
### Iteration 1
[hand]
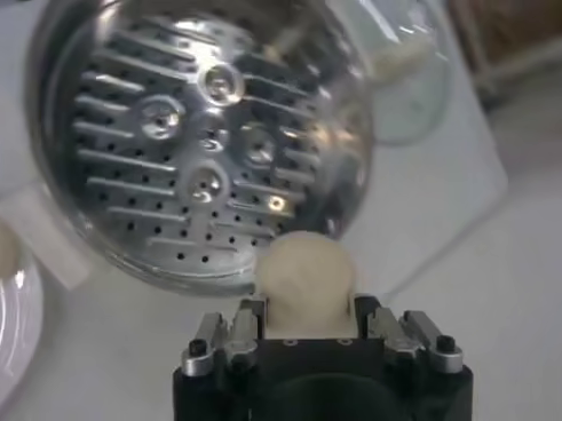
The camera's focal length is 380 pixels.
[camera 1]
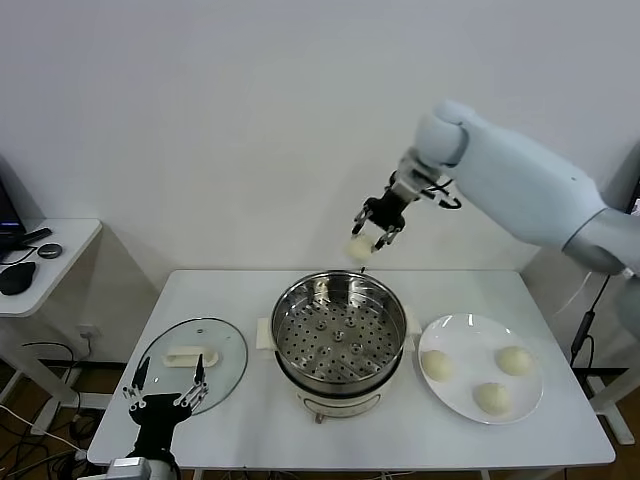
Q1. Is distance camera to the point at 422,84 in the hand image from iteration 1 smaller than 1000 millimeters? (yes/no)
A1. Yes

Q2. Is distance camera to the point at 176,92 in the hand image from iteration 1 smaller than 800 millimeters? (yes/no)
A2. Yes


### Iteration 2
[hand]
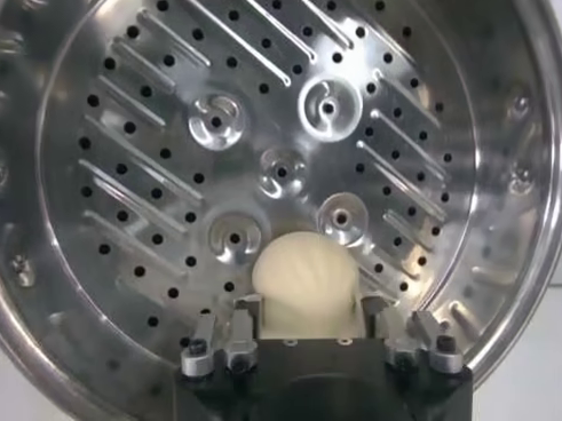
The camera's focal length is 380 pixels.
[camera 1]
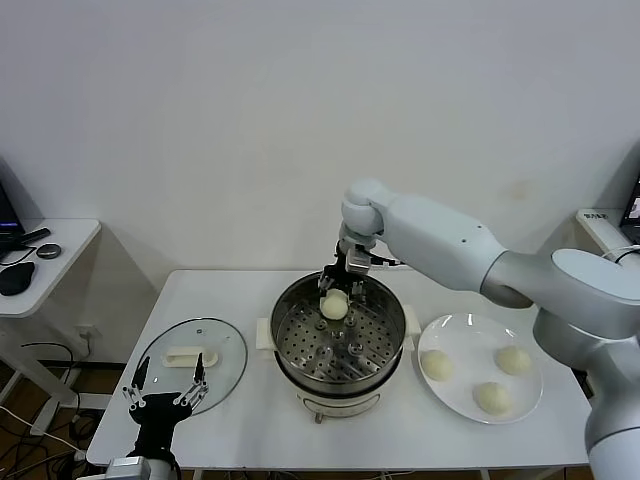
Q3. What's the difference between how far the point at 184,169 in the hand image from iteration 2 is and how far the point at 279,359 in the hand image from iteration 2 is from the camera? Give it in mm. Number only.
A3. 79

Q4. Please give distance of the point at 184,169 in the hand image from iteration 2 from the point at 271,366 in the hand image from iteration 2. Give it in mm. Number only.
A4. 131

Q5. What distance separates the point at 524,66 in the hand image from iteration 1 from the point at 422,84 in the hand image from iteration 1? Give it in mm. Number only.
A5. 800

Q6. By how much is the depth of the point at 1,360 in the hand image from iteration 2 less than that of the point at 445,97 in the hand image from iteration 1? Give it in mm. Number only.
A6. 384

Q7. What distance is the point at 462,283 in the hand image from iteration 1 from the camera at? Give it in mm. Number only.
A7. 573

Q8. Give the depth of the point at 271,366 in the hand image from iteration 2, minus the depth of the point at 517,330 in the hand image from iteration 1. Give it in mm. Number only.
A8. -314

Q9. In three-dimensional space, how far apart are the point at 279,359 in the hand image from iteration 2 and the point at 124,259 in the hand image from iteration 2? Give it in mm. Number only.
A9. 125

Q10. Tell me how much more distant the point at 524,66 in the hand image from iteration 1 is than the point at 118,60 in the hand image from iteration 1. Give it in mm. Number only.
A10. 877

